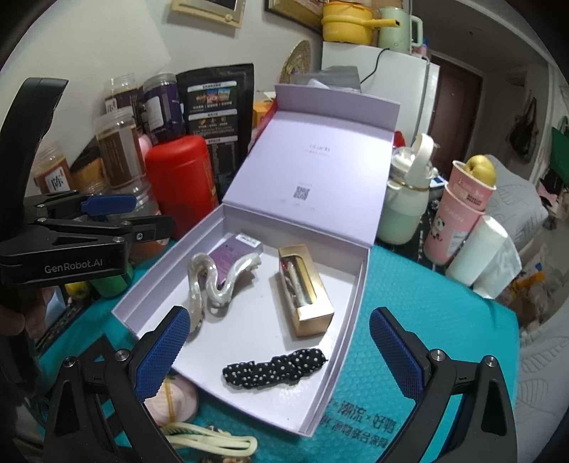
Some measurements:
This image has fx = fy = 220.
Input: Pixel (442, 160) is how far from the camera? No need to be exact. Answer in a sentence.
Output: The camera is separated from pixel (442, 160) by 269 cm.
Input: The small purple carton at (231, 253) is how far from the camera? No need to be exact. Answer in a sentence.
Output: The camera is separated from the small purple carton at (231, 253) by 30 cm.
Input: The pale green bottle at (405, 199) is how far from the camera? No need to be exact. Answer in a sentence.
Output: The camera is separated from the pale green bottle at (405, 199) by 29 cm.
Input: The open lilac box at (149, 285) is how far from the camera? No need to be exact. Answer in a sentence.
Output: The camera is separated from the open lilac box at (149, 285) by 22 cm.
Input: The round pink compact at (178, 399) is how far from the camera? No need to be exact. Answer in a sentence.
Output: The camera is separated from the round pink compact at (178, 399) by 14 cm.
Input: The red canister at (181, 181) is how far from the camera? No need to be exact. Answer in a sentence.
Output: The camera is separated from the red canister at (181, 181) by 28 cm.
